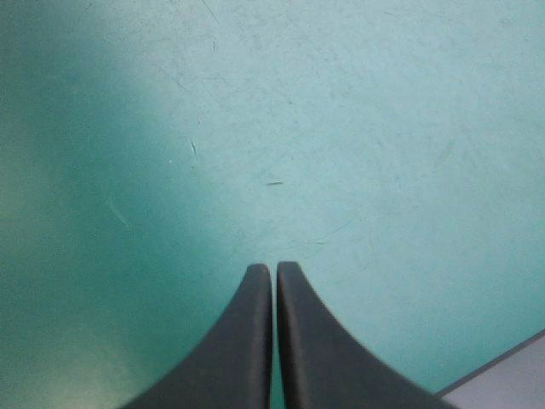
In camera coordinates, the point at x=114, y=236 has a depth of 22.4 cm.
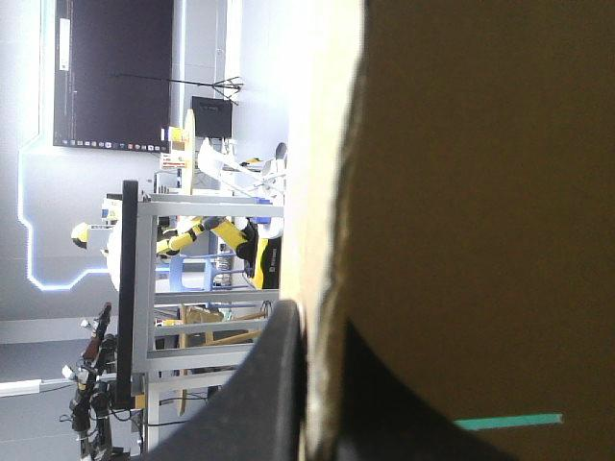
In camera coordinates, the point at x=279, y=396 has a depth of 7.5 cm.
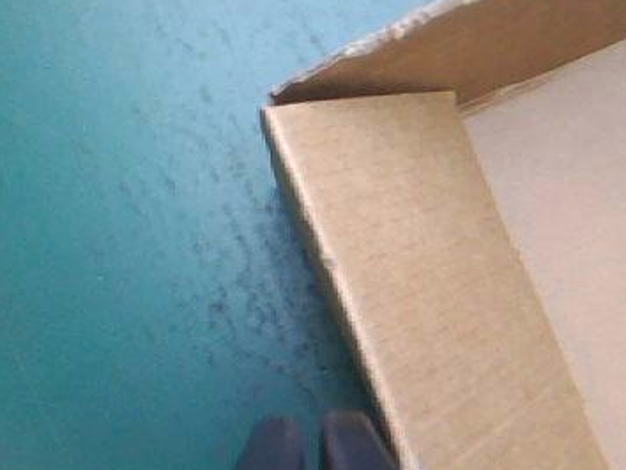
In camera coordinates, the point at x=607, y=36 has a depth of 30.1 cm.
